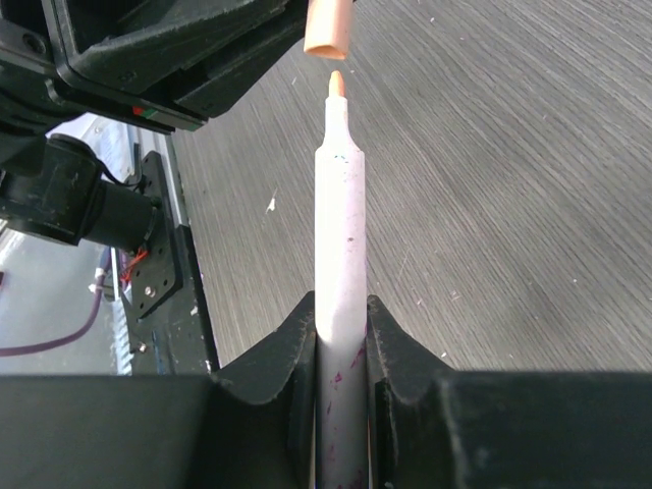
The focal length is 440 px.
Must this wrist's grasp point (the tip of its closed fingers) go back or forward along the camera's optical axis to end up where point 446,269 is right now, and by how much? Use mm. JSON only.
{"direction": "forward", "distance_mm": 106}

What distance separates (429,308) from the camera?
255mm

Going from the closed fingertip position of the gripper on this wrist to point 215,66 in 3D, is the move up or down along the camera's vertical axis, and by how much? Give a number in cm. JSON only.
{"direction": "up", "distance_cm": 8.1}

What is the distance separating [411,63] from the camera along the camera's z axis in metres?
0.32

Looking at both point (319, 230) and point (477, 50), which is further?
point (477, 50)

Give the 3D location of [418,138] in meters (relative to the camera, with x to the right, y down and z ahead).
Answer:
(0.063, -0.072, 0.297)

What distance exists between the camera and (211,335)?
0.38 meters

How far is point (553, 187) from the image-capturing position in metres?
0.23

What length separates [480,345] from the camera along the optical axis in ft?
0.75

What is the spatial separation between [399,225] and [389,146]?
63 millimetres

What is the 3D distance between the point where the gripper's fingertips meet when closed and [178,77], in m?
0.10

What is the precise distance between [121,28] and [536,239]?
8.09 inches

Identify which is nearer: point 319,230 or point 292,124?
point 319,230

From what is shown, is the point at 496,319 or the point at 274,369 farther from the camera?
the point at 496,319

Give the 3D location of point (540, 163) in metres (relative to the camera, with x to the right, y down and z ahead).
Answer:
(0.119, -0.045, 0.238)

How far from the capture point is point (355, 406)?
0.10 meters

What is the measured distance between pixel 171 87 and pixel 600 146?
0.21 m

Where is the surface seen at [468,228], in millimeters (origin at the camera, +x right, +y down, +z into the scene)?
(83, -9, 254)

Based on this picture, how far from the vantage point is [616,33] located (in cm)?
23.1

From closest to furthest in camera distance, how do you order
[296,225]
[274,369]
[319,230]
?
[274,369] → [319,230] → [296,225]

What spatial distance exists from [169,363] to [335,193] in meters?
0.34

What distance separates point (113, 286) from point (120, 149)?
20.4 centimetres

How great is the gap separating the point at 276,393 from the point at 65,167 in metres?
0.40

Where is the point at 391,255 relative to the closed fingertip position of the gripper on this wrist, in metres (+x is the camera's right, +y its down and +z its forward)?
(0.038, -0.013, 0.134)

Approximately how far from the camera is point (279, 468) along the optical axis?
60mm

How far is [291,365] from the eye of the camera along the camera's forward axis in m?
0.09

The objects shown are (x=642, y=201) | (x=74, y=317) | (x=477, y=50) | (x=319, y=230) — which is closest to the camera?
(x=319, y=230)
